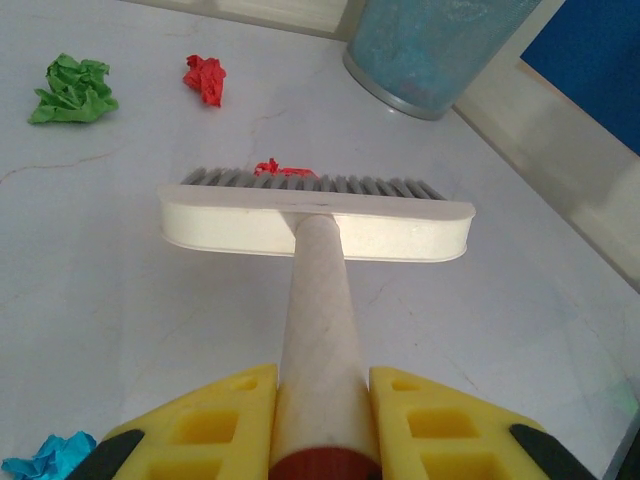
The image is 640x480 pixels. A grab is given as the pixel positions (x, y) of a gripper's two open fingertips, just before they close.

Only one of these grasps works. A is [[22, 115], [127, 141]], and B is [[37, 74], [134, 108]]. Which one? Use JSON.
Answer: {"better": "B", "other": "slips"}

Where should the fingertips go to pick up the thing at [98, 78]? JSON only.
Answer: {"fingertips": [[34, 84], [127, 112]]}

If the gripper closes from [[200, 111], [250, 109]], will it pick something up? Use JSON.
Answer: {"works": false, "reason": "misses"}

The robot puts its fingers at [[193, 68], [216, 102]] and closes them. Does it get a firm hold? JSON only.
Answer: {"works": false, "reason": "slips"}

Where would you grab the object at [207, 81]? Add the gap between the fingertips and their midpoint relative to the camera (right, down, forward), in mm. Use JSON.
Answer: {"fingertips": [[180, 87], [226, 83]], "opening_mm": 62, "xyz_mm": [-128, -170, 431]}

